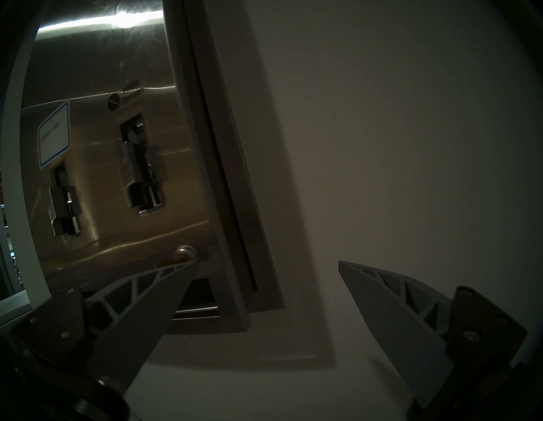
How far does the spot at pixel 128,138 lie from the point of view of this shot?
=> Measured from the camera, the spot at pixel 128,138 is 16.5 centimeters away.
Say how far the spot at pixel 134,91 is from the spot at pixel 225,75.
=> The direct distance between the spot at pixel 134,91 and the spot at pixel 225,75 works out to 9.2 centimeters.
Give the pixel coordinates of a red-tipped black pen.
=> I don't see the red-tipped black pen anywhere in the frame.
